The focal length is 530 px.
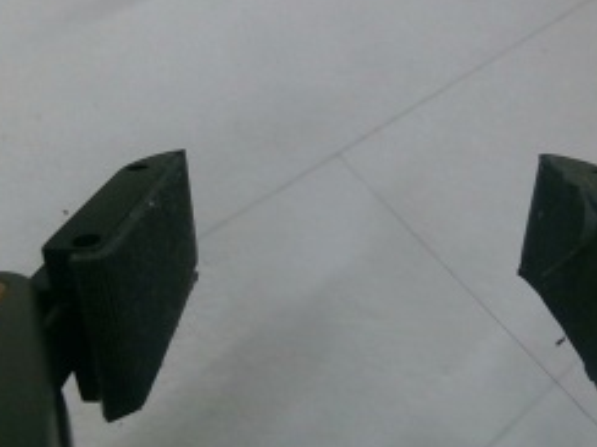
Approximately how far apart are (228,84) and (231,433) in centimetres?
11.6

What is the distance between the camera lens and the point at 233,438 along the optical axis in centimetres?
13.0

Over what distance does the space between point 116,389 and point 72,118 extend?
0.400 ft

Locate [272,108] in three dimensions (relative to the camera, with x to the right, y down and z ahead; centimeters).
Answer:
(-0.8, -3.9, 18.3)

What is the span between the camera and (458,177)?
16.9 cm

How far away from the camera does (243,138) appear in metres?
0.18

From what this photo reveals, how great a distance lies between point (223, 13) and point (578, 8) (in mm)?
140

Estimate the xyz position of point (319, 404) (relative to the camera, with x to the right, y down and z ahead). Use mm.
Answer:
(5, 46, 134)

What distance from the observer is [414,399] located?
13.5cm

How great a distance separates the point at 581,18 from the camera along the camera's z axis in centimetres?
20.5

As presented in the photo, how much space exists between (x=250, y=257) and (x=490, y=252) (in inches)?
2.80

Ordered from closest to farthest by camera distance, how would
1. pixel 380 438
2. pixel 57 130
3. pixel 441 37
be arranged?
pixel 380 438 → pixel 57 130 → pixel 441 37

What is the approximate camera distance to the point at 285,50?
0.647 feet

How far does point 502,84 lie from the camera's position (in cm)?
18.9

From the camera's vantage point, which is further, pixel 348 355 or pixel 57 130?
pixel 57 130

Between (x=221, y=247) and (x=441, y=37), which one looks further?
(x=441, y=37)

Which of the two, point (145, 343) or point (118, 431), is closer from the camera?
point (145, 343)

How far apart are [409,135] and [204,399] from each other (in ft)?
0.35

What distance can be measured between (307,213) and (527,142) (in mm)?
79

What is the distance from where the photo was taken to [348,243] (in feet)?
0.52

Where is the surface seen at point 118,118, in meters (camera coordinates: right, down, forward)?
(-0.059, -0.035, 0.180)

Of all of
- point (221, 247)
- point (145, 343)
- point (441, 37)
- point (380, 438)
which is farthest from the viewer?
point (441, 37)

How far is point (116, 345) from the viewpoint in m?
0.08
